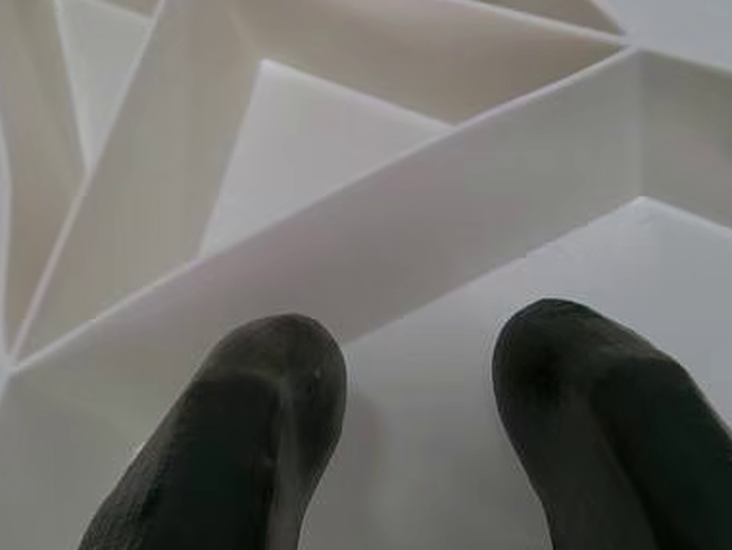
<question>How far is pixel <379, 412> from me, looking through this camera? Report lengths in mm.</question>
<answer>Around 110 mm.</answer>
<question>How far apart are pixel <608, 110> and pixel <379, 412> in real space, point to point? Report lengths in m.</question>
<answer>Approximately 0.054 m.</answer>
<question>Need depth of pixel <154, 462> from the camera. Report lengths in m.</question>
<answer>The camera is 0.067 m from pixel <154, 462>.</answer>
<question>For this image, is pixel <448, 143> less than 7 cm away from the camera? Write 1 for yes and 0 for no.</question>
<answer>0</answer>
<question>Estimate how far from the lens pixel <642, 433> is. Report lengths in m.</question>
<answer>About 0.067 m.</answer>
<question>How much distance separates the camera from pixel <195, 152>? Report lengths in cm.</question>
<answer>13.6 cm.</answer>
